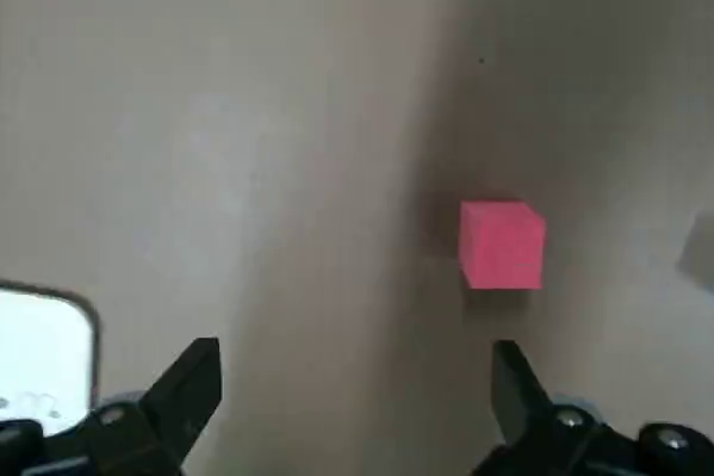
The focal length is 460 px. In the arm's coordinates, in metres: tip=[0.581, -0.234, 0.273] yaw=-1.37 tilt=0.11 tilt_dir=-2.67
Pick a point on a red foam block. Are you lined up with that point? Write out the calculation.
Red foam block: pixel (501, 245)
Going straight down, the gripper lands at: (370, 183)
Error right in the picture ≈ 0.107 m
Error up in the picture ≈ -0.040 m
Picture right, in the arm's axes = (cos(yaw), sin(yaw)) = (cos(-1.37), sin(-1.37)) = (0.199, -0.980)
Picture up, in the arm's axes = (-sin(yaw), cos(yaw)) = (0.980, 0.199)
Move = error right * picture right + error up * picture up = 0.107 * (0.199, -0.980) + (-0.040) * (0.980, 0.199) = (-0.018, -0.113) m
Goal = tip + move = (0.581, -0.234) + (-0.018, -0.113) = (0.563, -0.347) m
Distance to move = sqrt((-0.018)^2 + (-0.113)^2) = 0.114 m
Lined up (within 0.02 m)? 0.114 >= 0.02, so no
